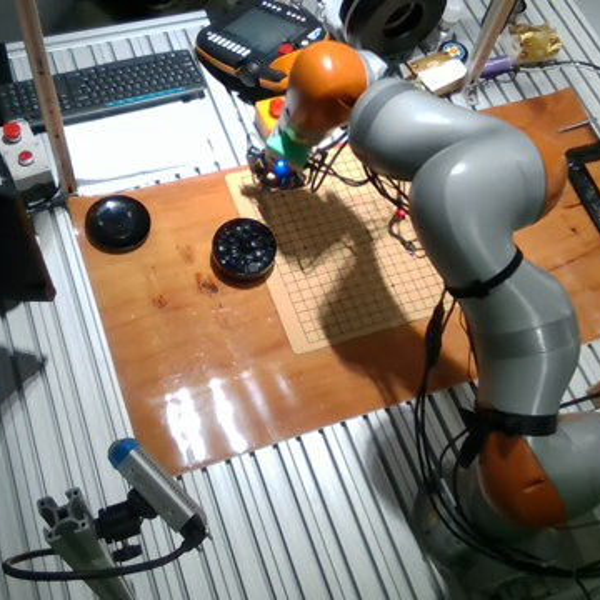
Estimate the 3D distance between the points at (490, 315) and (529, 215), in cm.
13.5
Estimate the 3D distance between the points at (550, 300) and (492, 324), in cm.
7.6
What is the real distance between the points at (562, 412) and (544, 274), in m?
0.203
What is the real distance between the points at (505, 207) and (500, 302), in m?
0.119
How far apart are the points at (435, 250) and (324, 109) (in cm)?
38.4
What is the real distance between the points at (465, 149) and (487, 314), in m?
0.210
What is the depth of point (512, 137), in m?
0.958
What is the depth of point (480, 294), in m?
0.955
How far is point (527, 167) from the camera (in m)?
0.931
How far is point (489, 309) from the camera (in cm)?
96.1
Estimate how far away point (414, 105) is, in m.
1.056
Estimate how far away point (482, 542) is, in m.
1.169
